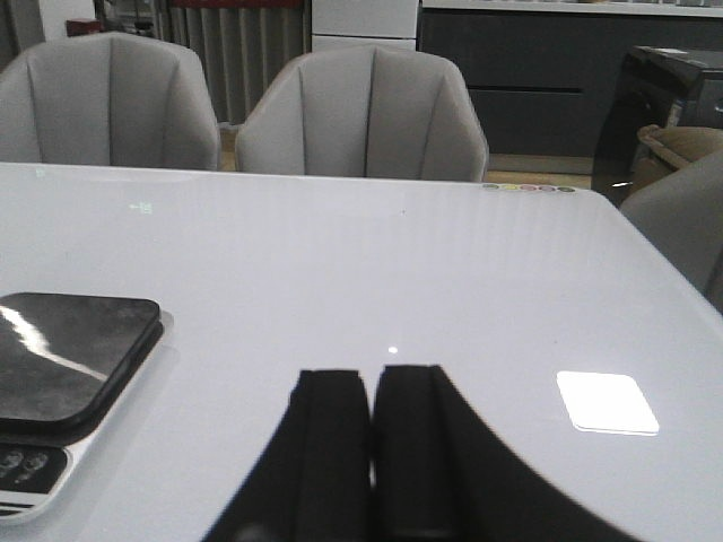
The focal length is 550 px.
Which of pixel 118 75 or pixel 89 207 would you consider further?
pixel 118 75

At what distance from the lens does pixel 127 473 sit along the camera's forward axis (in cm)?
33.9

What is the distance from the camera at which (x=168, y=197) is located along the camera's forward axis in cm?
76.8

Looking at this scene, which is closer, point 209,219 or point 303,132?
point 209,219

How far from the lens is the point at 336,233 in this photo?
67.6 cm

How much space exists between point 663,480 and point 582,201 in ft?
1.677

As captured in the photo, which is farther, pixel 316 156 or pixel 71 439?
pixel 316 156

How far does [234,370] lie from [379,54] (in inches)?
34.35

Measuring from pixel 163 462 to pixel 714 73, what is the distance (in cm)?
170.8

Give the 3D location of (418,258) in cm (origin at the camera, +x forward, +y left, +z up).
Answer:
(61.9, -6.7, 0.0)

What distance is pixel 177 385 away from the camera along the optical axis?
16.26 inches

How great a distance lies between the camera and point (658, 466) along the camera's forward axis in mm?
358

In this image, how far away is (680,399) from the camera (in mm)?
418

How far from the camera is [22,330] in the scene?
410 mm

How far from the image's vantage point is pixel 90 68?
3.708ft

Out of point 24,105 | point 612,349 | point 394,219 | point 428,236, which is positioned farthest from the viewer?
point 24,105

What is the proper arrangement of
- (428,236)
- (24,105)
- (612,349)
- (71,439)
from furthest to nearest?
(24,105) > (428,236) > (612,349) > (71,439)

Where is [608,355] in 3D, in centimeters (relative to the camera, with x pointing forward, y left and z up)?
(46.7, -20.8, -8.1)

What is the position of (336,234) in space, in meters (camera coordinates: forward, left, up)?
(0.673, 0.027, 0.029)

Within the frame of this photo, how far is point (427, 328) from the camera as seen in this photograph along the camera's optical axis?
49.4 centimetres

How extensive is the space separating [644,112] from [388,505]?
200.7cm

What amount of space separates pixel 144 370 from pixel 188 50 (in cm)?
90.7

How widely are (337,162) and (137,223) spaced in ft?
1.751
